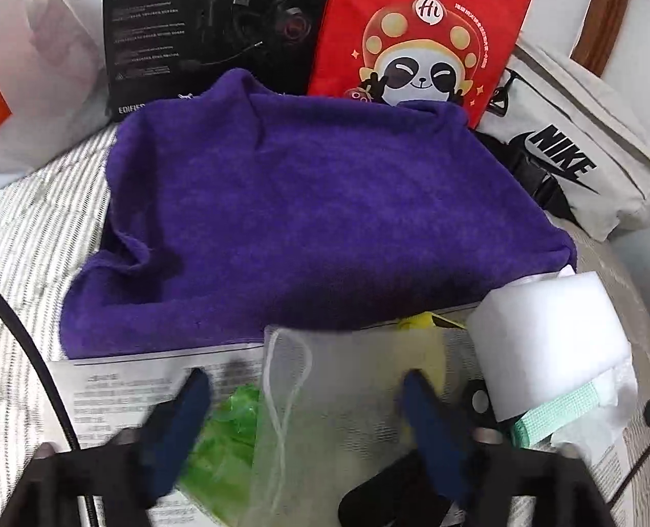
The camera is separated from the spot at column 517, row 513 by 10.4 cm.
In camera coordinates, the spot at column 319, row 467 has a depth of 9.6 cm.
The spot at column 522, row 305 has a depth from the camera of 10.8 cm.
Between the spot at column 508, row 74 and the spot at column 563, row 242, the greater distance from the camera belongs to the spot at column 508, row 74.
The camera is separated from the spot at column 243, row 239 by 18.0 cm.
